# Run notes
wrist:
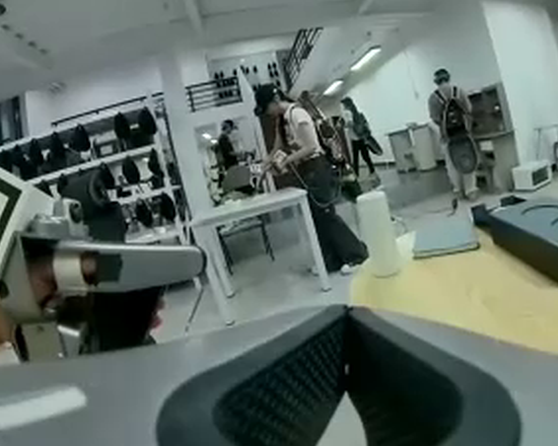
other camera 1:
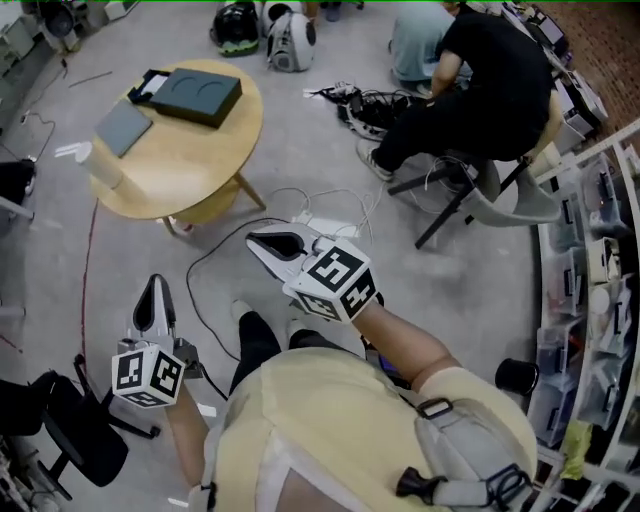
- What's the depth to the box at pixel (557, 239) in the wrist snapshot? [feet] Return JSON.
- {"estimate_ft": 1}
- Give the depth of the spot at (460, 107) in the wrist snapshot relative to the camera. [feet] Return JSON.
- {"estimate_ft": 9}
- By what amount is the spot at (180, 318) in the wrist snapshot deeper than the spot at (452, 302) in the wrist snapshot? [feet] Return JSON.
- {"estimate_ft": 7}
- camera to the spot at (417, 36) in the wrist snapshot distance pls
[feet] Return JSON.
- {"estimate_ft": 12}
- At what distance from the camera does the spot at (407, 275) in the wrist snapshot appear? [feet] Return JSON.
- {"estimate_ft": 2}
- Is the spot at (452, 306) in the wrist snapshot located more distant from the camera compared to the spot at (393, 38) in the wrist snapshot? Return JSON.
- {"estimate": false}
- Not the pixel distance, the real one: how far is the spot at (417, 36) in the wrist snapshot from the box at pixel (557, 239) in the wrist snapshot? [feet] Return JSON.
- {"estimate_ft": 16}
